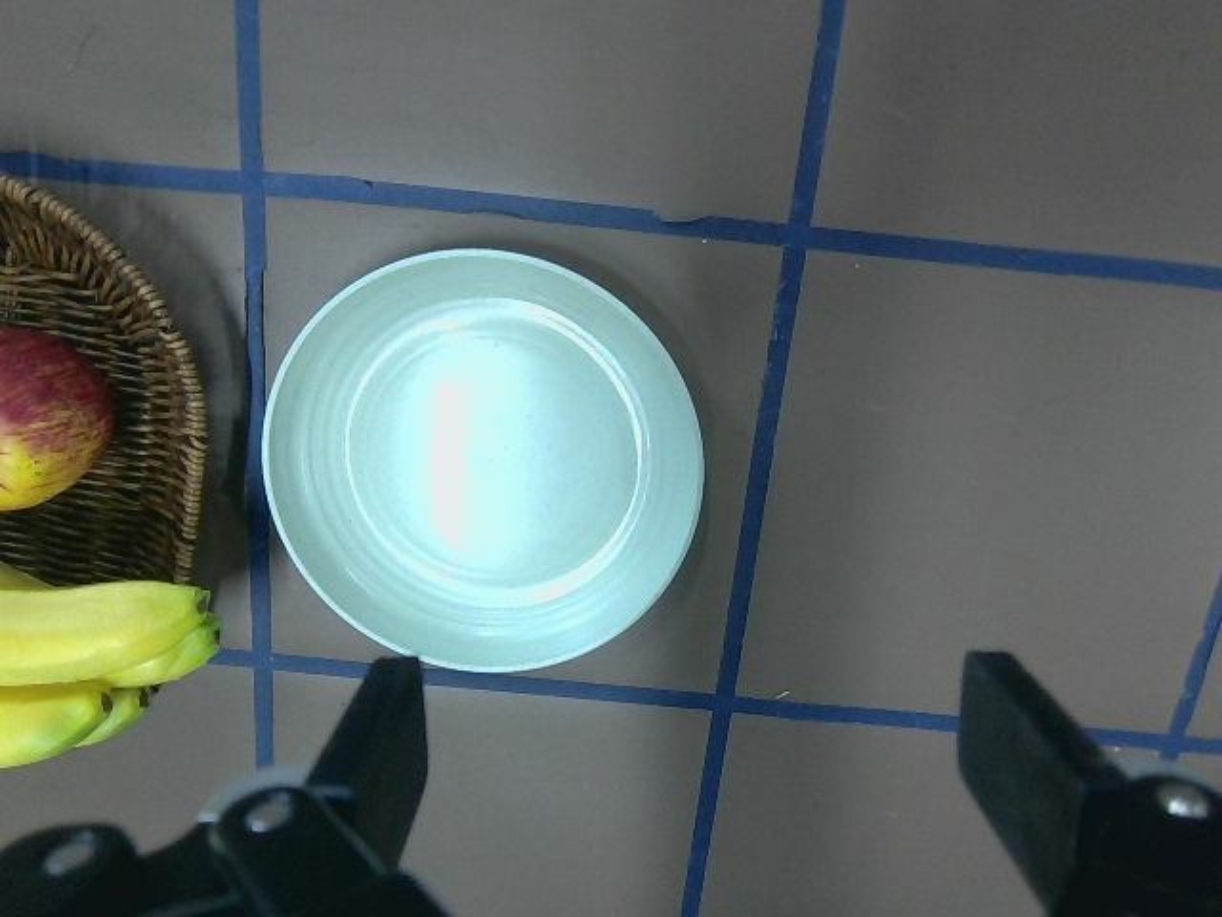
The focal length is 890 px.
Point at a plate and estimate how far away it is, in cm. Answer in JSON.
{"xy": [485, 457], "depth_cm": 41.8}
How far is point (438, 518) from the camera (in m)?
0.427
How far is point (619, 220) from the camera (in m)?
0.392
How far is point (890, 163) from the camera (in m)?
0.384
